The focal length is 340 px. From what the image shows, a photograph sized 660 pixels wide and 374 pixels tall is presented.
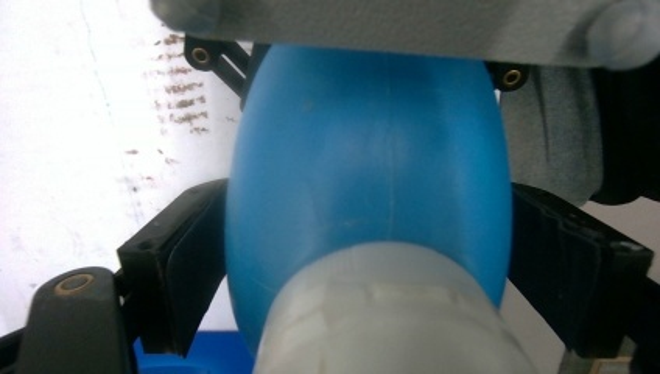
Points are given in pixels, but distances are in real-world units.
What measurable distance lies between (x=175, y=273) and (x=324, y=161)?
0.128ft

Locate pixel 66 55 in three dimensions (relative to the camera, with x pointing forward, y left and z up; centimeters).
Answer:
(24.4, 19.3, 9.6)

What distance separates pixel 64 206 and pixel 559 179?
500 millimetres

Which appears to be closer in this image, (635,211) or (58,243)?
(58,243)

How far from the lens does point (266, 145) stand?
2.96 inches

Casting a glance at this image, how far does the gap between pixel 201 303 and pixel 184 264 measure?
0.015 meters

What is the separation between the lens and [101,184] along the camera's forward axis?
0.906 feet

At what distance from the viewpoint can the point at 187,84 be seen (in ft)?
0.822

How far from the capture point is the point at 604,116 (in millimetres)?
354

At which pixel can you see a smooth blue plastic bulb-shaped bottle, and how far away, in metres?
(366, 172), 0.062 metres

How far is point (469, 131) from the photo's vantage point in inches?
2.54

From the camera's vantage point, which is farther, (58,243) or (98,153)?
(58,243)

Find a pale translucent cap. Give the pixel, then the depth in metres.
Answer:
[389,312], 0.048 metres

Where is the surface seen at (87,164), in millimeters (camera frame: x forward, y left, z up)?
(271, 196, 18)

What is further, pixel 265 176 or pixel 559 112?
pixel 559 112

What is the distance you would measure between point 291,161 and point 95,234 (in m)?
0.294

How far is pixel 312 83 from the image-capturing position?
6.2 centimetres

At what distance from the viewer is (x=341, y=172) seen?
6.2 centimetres

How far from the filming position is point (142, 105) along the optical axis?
25.6 centimetres
